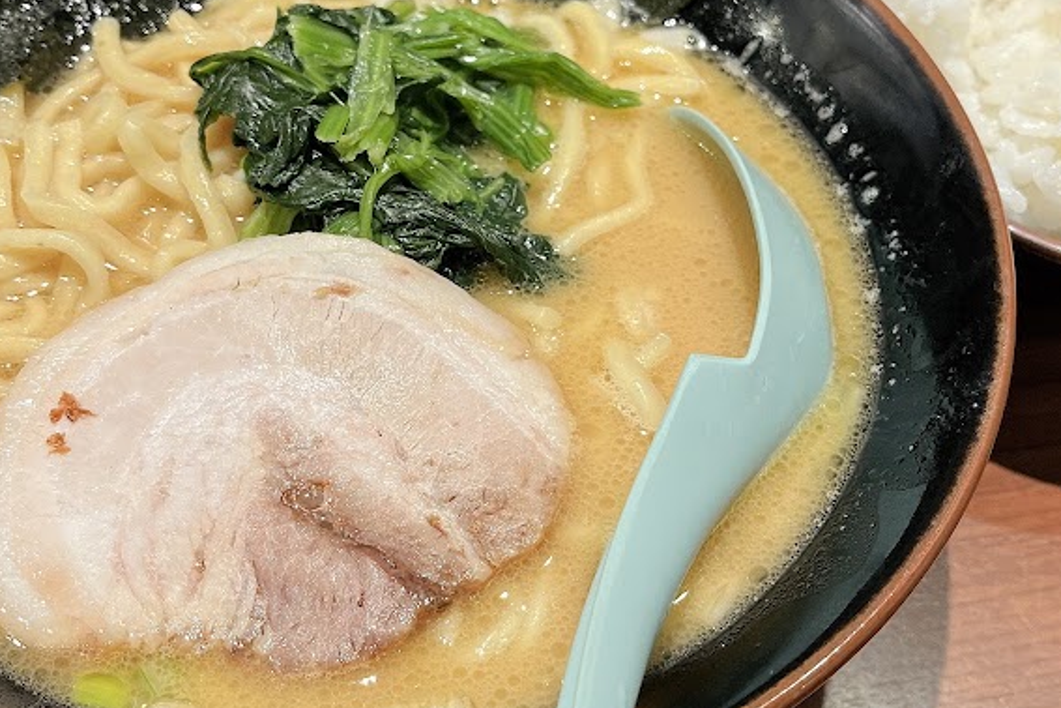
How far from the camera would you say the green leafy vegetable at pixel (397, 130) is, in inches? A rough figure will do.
Looks like 16 in.
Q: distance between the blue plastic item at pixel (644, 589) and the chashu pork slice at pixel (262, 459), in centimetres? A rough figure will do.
Looks like 7 cm.
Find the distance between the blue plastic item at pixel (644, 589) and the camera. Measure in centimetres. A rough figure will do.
About 32 cm from the camera.
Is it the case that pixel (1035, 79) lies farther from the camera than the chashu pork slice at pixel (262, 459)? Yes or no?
Yes.
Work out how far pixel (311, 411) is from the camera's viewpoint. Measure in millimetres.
Its depth is about 343 mm.
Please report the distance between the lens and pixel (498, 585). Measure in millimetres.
The camera is 343 mm from pixel (498, 585).
